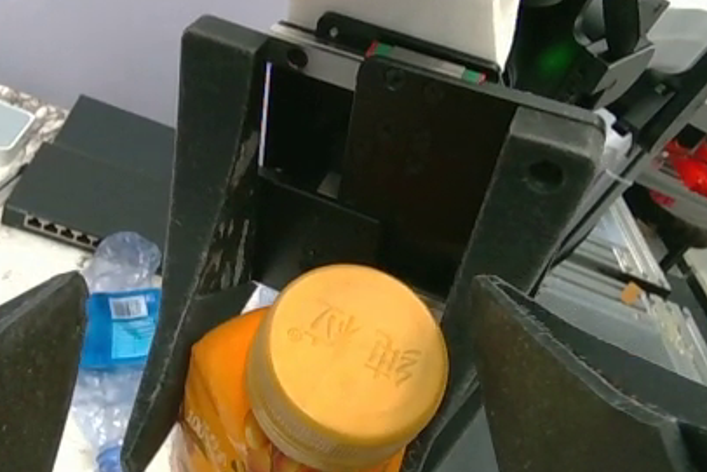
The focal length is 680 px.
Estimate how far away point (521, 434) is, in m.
0.11
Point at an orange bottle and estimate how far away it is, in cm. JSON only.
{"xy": [310, 389], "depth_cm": 13.0}
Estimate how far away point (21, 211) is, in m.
0.59
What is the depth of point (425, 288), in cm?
20.2
